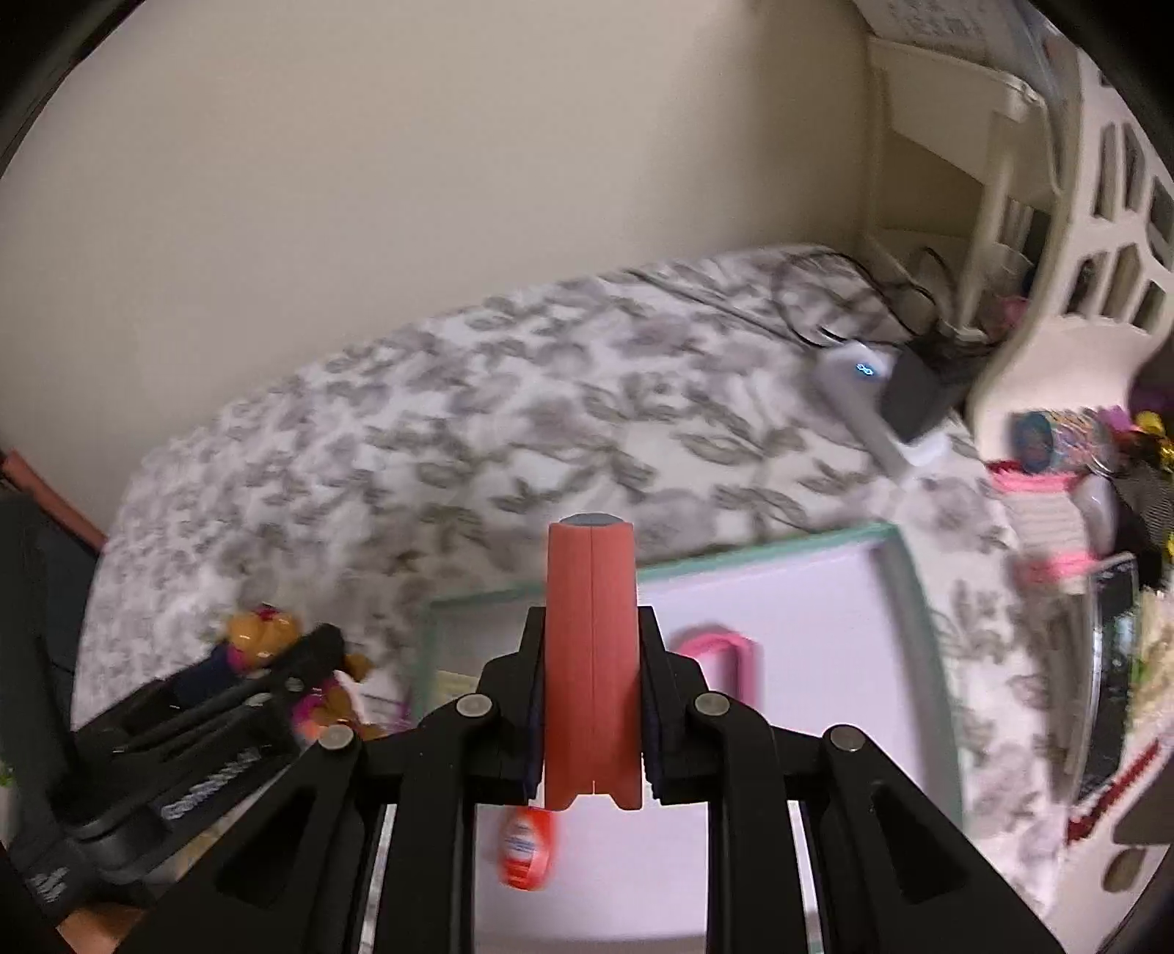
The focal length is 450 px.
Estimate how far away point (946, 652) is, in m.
0.196
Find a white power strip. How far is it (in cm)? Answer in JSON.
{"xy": [865, 395], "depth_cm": 26.7}
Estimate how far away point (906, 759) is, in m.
0.173
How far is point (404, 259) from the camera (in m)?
0.425
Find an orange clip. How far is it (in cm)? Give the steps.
Location: (590, 646)
Opposite edges: (544, 663), (641, 662)
Apparent span = sqrt((641 - 544)**2 + (663 - 662)**2) = 97 px
True span ~ 2.1 cm
Distance from the camera = focal length * true span / apparent span = 450 * 2.1 / 97 = 9.7 cm
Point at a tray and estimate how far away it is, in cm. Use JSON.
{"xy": [907, 580], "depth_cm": 20.9}
